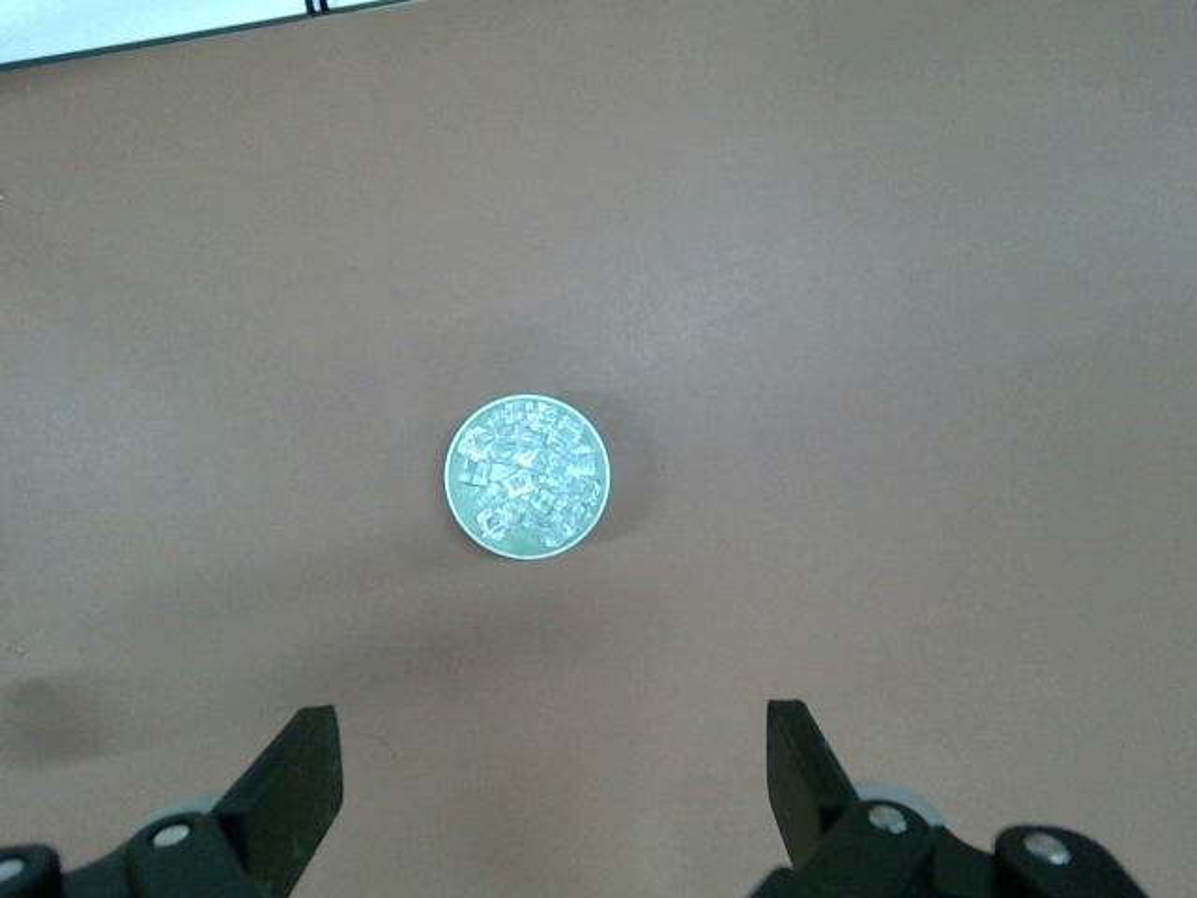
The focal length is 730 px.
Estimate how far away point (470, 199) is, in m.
0.624
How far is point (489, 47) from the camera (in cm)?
61.6
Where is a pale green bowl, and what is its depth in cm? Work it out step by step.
Location: (520, 543)
Edge pixels: (444, 477), (608, 477)
Apparent span = 608 − 444 = 164 px
Real span ≈ 13.5 cm
Depth = focal length × real span / apparent span = 730 × 13.5 / 164 = 60.1 cm
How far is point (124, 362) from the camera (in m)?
0.627
